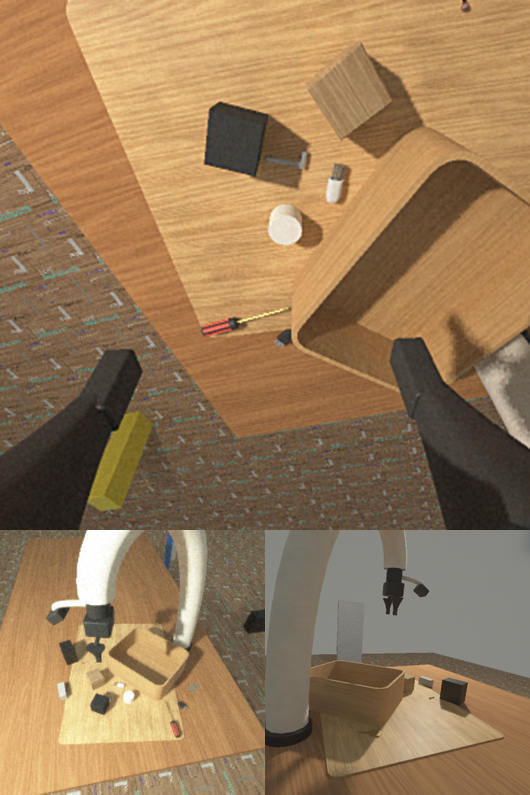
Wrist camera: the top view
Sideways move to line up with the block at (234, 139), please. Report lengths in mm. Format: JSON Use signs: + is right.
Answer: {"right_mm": -34}
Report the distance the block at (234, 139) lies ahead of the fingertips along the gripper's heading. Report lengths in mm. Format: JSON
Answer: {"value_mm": 213}
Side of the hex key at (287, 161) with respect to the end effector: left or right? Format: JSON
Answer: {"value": "right"}
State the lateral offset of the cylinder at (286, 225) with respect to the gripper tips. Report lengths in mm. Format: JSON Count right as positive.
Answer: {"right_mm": 10}
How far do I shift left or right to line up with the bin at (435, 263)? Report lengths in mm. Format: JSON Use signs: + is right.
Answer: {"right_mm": 190}
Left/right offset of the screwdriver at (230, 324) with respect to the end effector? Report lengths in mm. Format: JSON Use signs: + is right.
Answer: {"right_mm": -67}
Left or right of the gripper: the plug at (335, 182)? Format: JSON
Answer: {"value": "right"}
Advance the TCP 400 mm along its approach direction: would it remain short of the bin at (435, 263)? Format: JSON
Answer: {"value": false}
